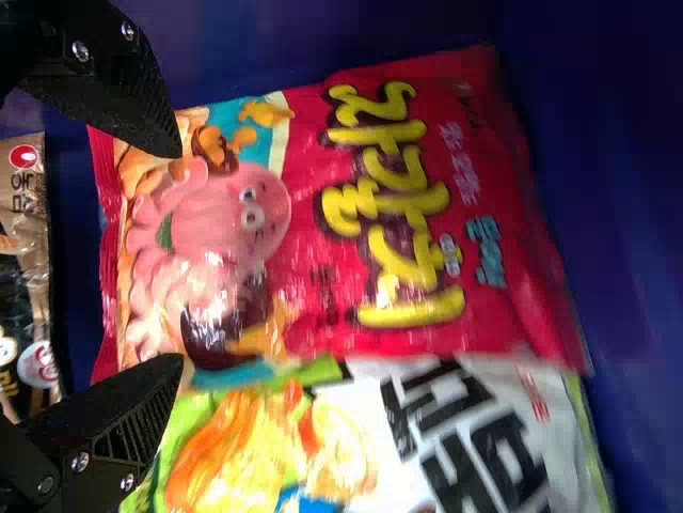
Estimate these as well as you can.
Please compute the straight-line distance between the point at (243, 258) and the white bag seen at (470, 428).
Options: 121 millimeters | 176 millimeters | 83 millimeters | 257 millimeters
121 millimeters
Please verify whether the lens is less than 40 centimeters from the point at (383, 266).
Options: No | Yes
Yes
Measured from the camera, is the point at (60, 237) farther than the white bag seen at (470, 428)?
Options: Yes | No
Yes
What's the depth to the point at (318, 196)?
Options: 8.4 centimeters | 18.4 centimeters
18.4 centimeters
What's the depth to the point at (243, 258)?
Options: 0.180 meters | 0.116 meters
0.180 meters
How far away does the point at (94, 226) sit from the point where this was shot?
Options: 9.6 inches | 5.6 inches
9.6 inches
